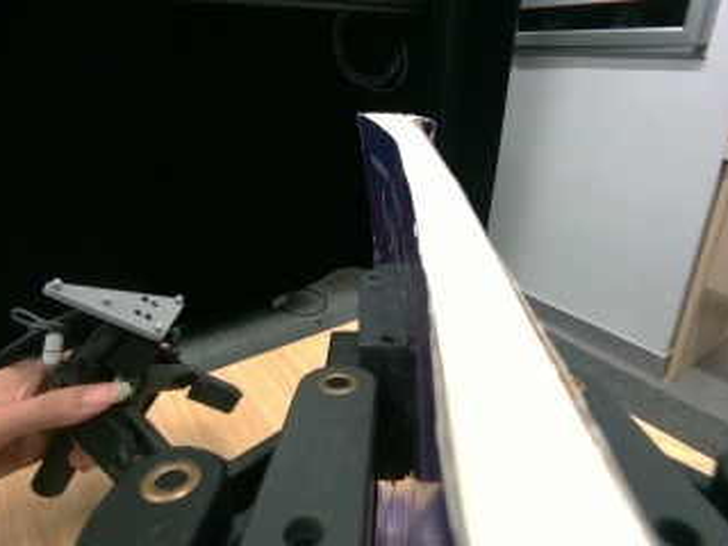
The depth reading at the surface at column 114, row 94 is 1.15 m.
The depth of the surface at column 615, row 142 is 1.42 m.
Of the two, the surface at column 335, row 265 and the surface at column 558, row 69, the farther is the surface at column 335, row 265.
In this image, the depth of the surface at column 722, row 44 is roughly 1.15 m.
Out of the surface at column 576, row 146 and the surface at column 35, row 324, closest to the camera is the surface at column 35, row 324.
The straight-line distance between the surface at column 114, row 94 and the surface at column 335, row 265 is 0.90 m.
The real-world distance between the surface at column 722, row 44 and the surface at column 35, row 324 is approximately 1.48 m.
